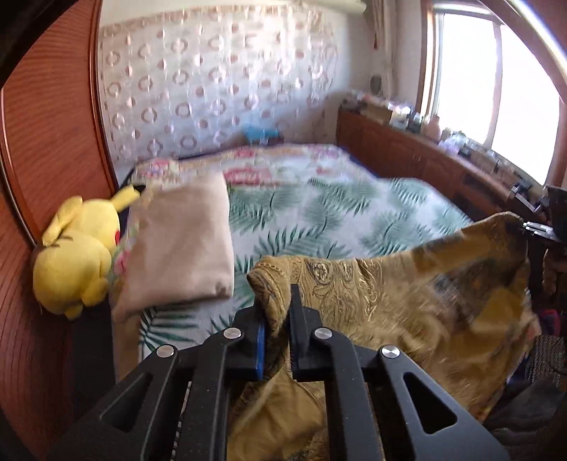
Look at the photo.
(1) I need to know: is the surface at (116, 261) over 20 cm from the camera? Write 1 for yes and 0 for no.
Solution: 1
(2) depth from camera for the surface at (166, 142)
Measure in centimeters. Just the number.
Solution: 167.1
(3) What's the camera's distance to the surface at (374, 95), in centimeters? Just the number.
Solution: 175.4
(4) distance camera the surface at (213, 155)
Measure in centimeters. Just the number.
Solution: 129.8
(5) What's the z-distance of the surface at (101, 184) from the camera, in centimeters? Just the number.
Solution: 80.2
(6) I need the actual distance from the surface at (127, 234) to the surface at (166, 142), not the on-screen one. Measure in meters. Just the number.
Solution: 1.451
